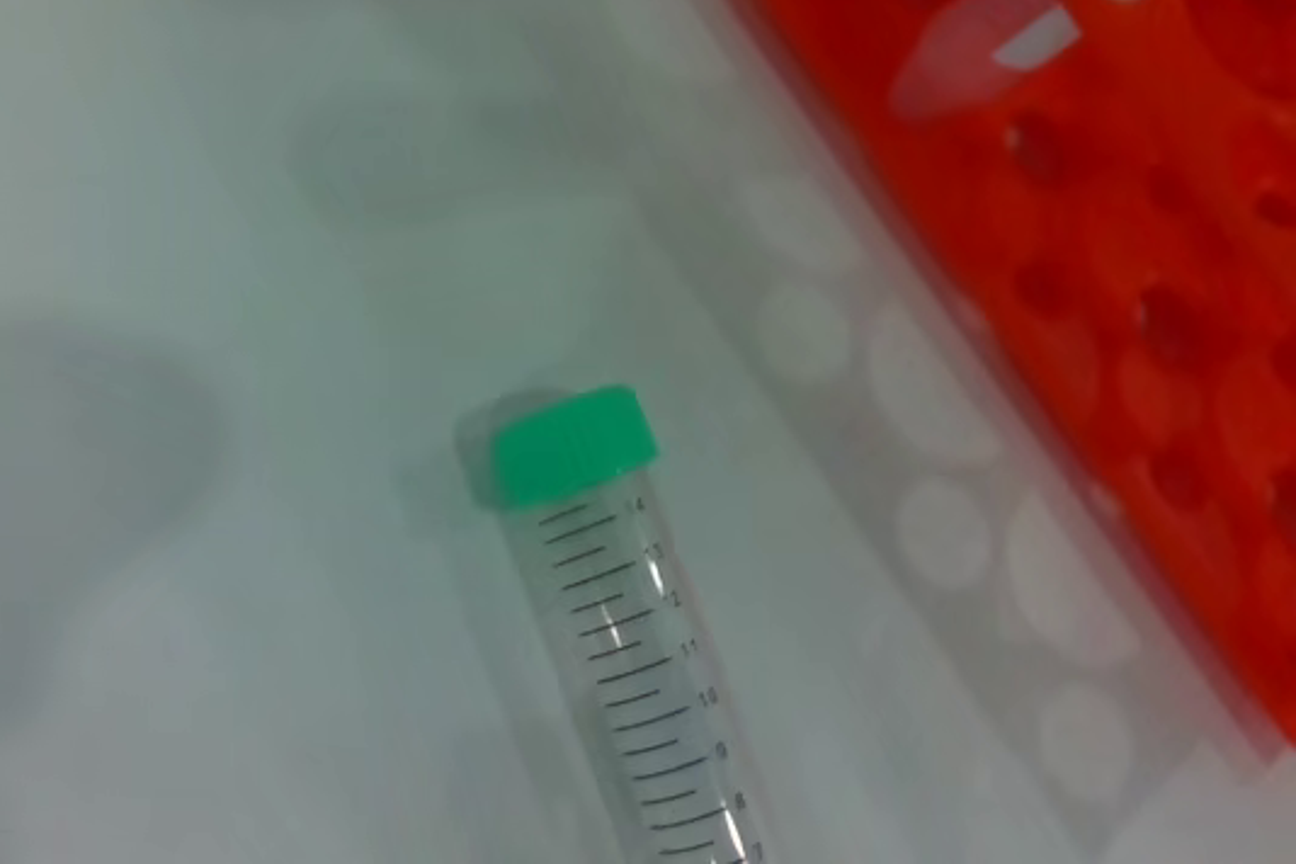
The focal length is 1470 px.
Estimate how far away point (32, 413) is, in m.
0.172
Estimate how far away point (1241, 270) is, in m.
0.242
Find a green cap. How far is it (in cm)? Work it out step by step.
Location: (581, 440)
Edge pixels: (495, 477), (644, 417)
Apparent size = √((644 - 495)² + (477 - 417)²) = 161 px
Actual size ≈ 2.0 cm
Depth = focal length · actual size / apparent size = 1470 · 2.0 / 161 = 18.3 cm
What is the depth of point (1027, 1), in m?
0.198
